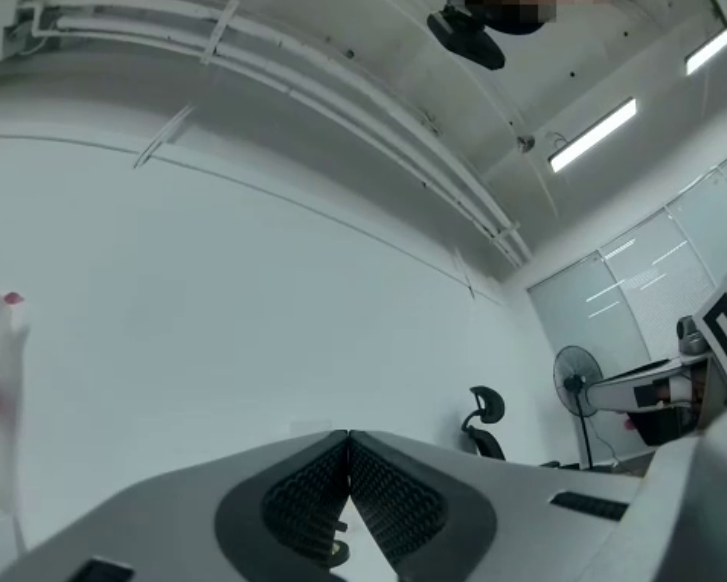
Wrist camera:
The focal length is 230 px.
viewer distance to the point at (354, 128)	4.6 ft
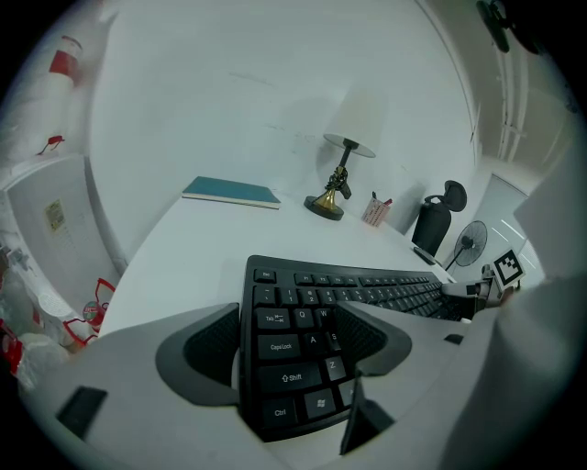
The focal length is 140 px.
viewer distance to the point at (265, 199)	1.0 ft
